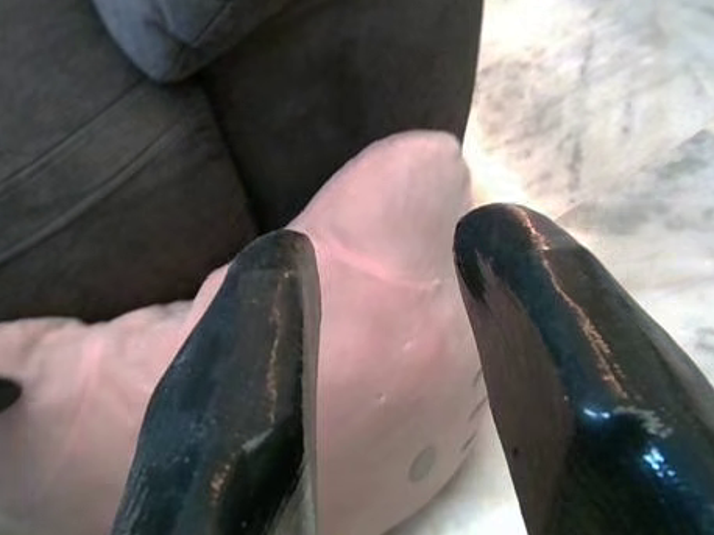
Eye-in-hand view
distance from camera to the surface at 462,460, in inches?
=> approx. 22.9 in
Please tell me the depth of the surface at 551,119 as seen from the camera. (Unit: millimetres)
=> approx. 935 mm
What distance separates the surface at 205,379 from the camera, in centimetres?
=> approx. 6.2 cm
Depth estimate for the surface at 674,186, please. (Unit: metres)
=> approx. 0.829 m
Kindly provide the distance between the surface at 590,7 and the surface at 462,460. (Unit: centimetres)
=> approx. 86.9 cm
